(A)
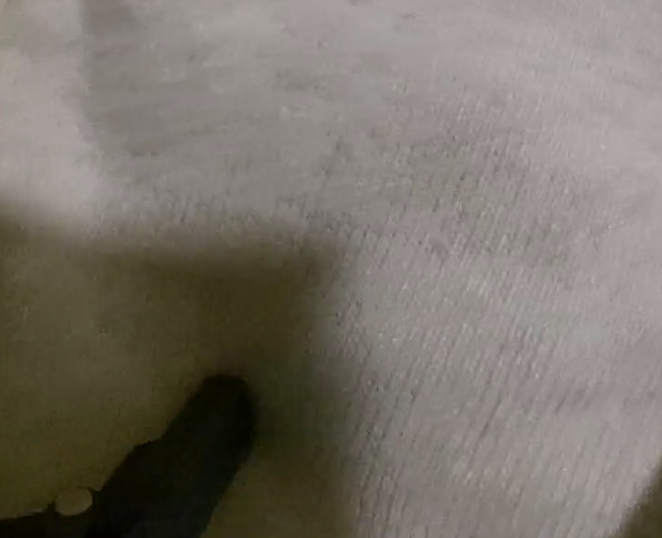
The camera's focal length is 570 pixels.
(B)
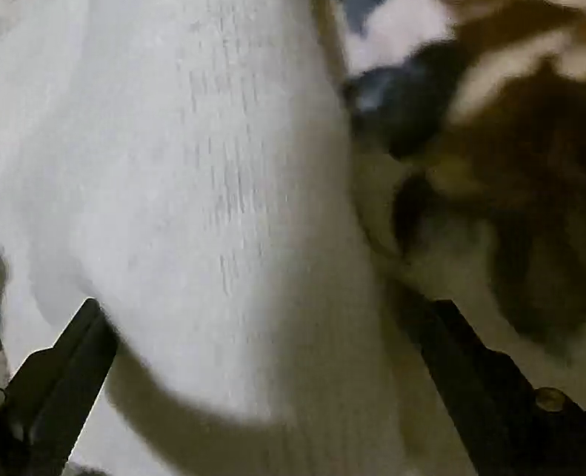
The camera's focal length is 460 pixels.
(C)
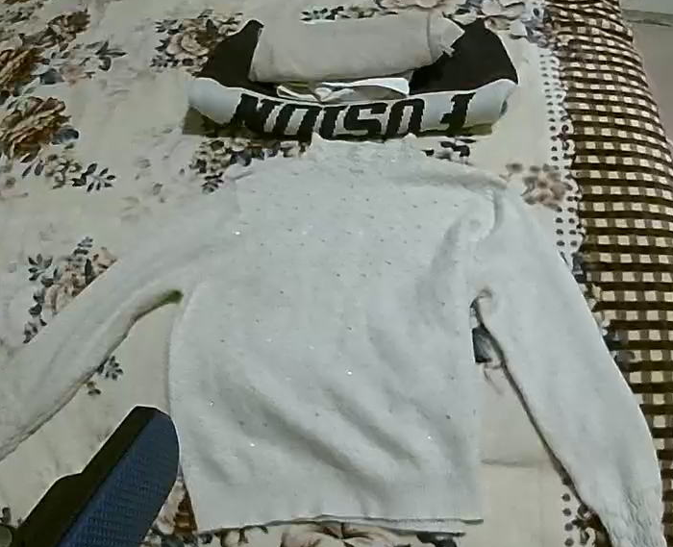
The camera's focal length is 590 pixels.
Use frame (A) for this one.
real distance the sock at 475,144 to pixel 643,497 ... 0.090 metres
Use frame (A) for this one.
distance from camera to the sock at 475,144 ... 0.121 metres
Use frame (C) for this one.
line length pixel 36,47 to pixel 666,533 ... 1.487 metres
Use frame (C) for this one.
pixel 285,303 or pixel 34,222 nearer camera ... pixel 285,303
